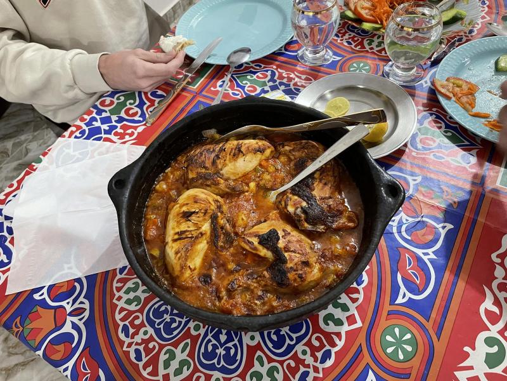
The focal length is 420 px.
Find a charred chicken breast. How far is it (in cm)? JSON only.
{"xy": [314, 192], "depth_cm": 54.1}
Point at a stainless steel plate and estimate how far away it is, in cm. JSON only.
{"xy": [364, 101], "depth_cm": 70.8}
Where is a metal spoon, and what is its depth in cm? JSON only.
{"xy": [326, 157], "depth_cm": 53.5}
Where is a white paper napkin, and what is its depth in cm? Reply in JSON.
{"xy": [67, 214], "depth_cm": 64.4}
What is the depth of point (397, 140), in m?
0.638
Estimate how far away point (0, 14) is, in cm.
77.6
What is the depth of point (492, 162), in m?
0.630
